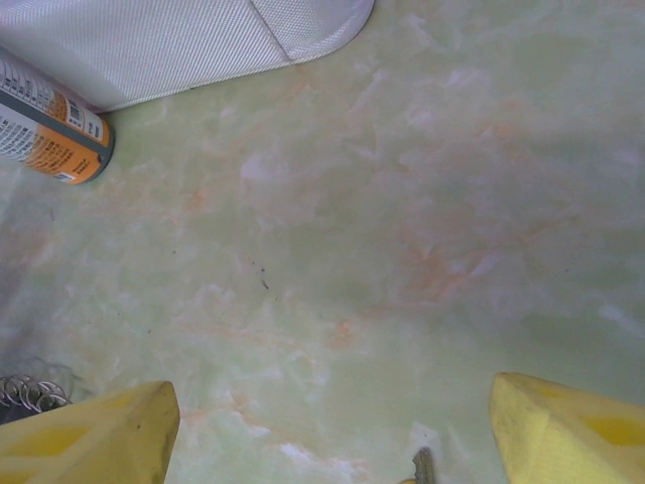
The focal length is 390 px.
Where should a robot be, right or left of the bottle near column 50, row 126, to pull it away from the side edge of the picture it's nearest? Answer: right
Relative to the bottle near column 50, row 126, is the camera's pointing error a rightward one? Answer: yes
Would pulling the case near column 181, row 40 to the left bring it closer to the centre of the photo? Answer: no
